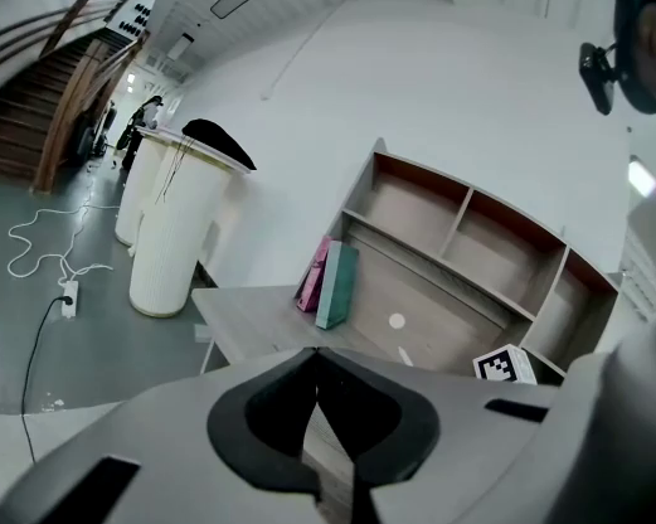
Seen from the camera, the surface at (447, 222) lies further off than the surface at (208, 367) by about 0.147 m.
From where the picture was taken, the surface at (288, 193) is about 0.844 m away.
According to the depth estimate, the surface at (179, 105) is 2.204 m from the camera.
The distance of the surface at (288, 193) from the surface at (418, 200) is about 0.561 m.
